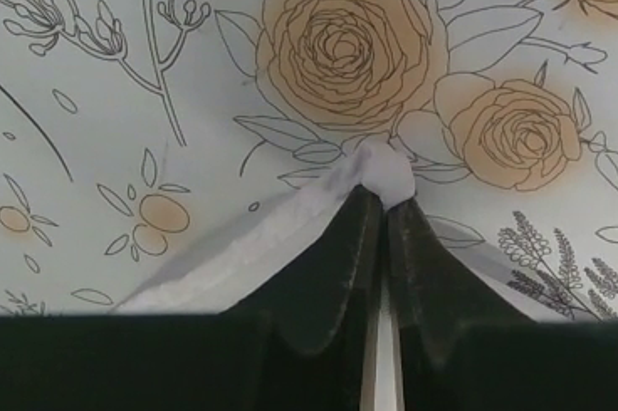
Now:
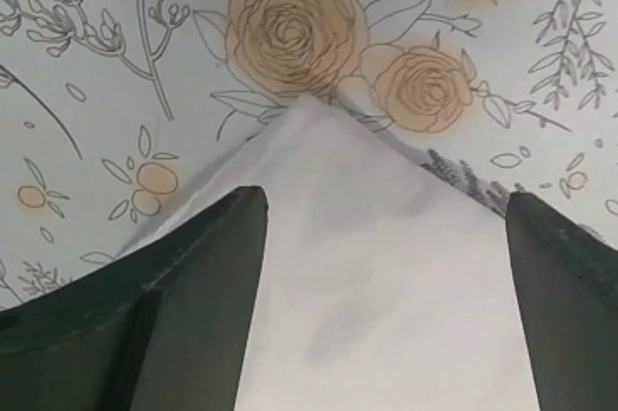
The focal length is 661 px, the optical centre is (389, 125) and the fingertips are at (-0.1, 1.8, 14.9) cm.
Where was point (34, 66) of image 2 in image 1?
[14, 65]
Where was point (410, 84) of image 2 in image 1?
[499, 128]
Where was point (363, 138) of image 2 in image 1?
[429, 192]
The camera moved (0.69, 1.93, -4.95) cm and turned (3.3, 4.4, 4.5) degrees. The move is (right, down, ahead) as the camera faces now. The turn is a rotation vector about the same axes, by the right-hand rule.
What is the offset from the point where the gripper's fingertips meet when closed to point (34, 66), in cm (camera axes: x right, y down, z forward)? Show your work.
Same point in image 1: (14, 65)
Lens distortion: small
Without the rotation = (14, 65) rotated by (-3.3, -4.4, -4.5) degrees = (-58, 134)
Parallax in x = -58 − 34 = -92 px
Pixels from centre = -58 − 389 = -447 px
Depth = (focal length × move right − pixels from centre × move ahead) ÷ parallax = (661 × 0.69 − (-447) × (-4.95)) ÷ (-92) = (456.09 − 2212.65) ÷ (-92) = -1756.56 ÷ (-92) = 19.1 cm
Right of the camera = (x − centre x) × depth ÷ focal length = (34 − 389) × 19.1 ÷ 661 = -10.3 cm
Down from the camera = (y − centre y) × depth ÷ focal length = (66 − 125) × 19.1 ÷ 661 = -1.7 cm
Offset = (right, down, depth) − fingertips = (-10.3, -1.7, 19.1) − (-0.1, 1.8, 14.9) = (-10.2, -3.5, 4.2) cm
Is that point where the fingertips would close? no
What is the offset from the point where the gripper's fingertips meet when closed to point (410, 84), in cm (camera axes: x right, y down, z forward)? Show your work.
Same point in image 1: (499, 128)
Lens distortion: small
Without the rotation = (499, 128) rotated by (-3.3, -4.4, -4.5) degrees = (449, 159)
Parallax in y = 159 − 84 = 75 px
Pixels from centre = 159 − 125 = 34 px
Depth = (focal length × move down − pixels from centre × move ahead) ÷ parallax = (661 × 1.93 − 34 × (-4.95)) ÷ 75 = (1275.73 − (-168.3)) ÷ 75 = 1444.03 ÷ 75 = 19.3 cm
Right of the camera = (x − centre x) × depth ÷ focal length = (410 − 389) × 19.3 ÷ 661 = 0.6 cm
Down from the camera = (y − centre y) × depth ÷ focal length = (84 − 125) × 19.3 ÷ 661 = -1.2 cm
Offset = (right, down, depth) − fingertips = (0.6, -1.2, 19.3) − (-0.1, 1.8, 14.9) = (0.7, -3.0, 4.4) cm
Is that point where the fingertips would close? no
